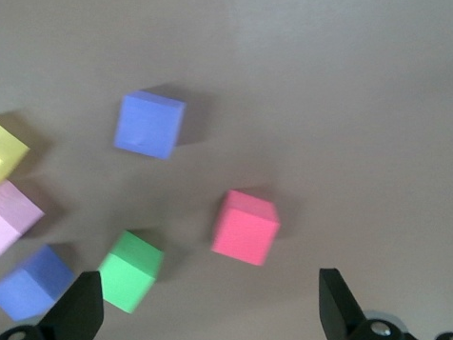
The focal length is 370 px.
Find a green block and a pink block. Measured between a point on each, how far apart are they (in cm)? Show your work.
Green block: at (128, 270), depth ~ 44.2 cm
Pink block: at (248, 222), depth ~ 43.0 cm
Gap across the image ~ 15.6 cm
Depth gap = 44.2 - 43.0 = 1.2 cm
Distance = sqrt(gap across the image**2 + depth gap**2) = sqrt(15.6**2 + 1.2**2) = 15.6 cm
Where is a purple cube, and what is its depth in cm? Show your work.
Position in the image: (149, 124)
Opposite edges: (119, 116), (178, 131)
Apparent size = sqrt((178 - 119)**2 + (131 - 116)**2) = 61 px
True size ~ 6.6 cm
Depth = focal length * true size / apparent size = 370 * 6.6 / 61 = 40.0 cm
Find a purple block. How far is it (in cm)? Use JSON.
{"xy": [30, 289], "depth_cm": 44.7}
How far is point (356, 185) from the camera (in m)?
0.48
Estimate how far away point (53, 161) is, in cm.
47.4
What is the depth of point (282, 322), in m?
0.53
